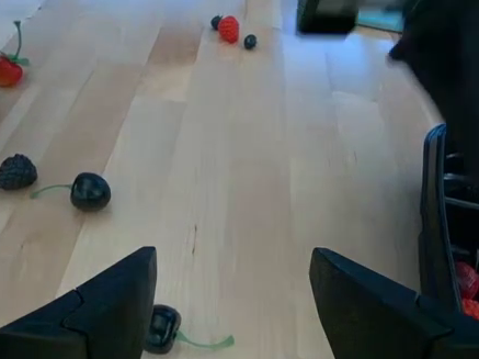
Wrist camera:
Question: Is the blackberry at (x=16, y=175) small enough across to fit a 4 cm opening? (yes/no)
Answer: Yes

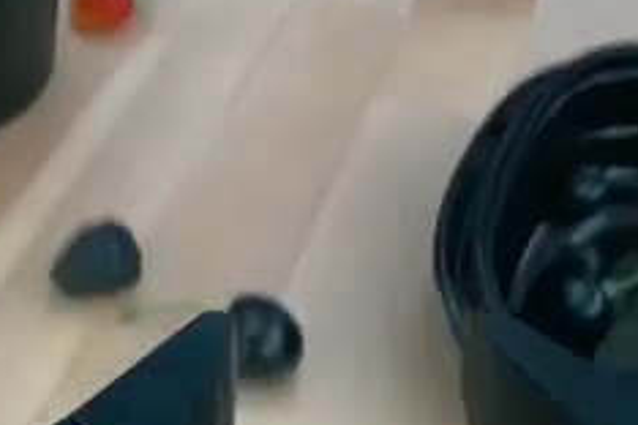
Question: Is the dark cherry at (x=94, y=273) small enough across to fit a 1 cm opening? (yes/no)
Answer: No

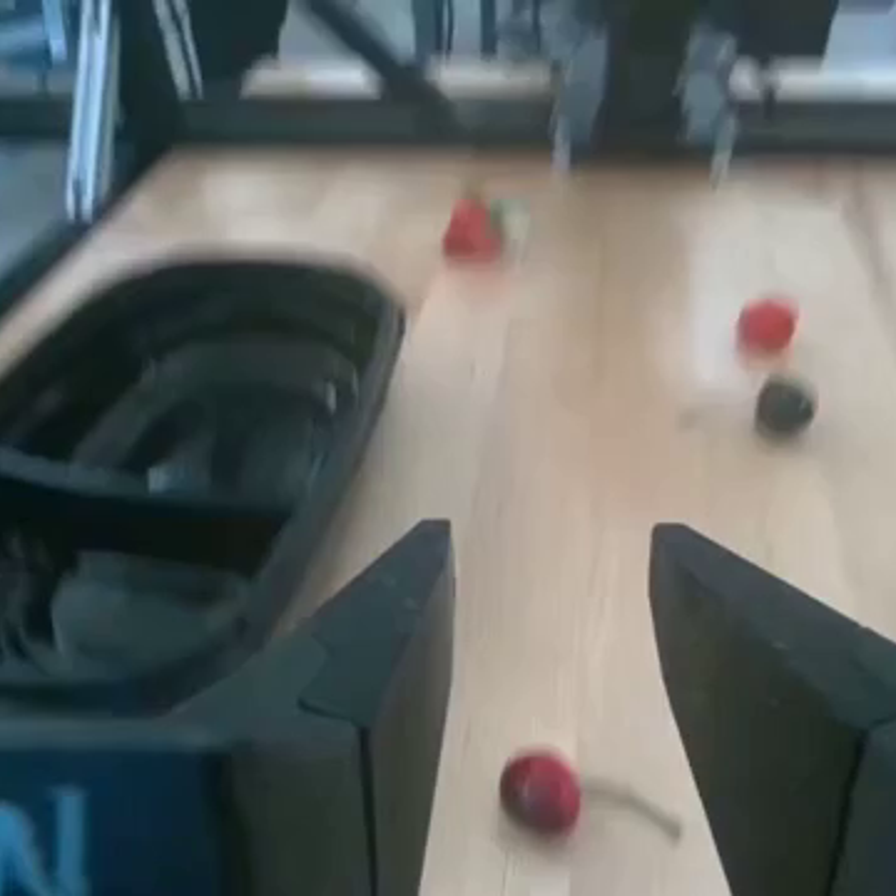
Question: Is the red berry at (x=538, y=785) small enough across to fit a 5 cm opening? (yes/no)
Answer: Yes

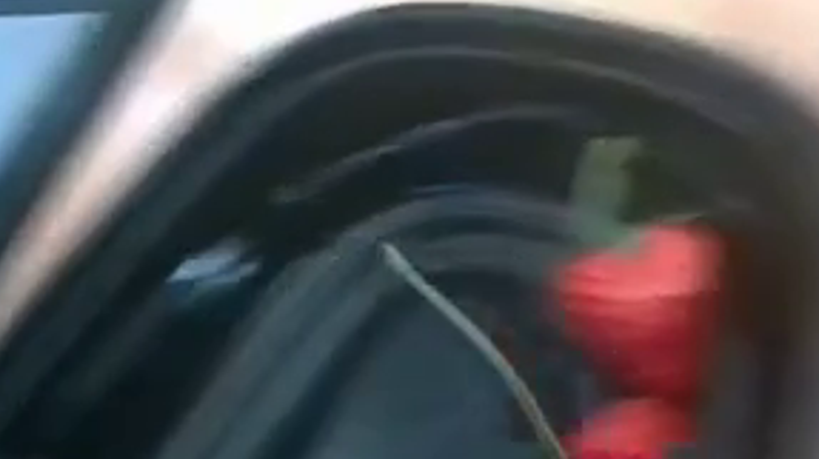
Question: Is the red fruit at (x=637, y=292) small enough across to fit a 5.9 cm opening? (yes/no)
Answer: Yes

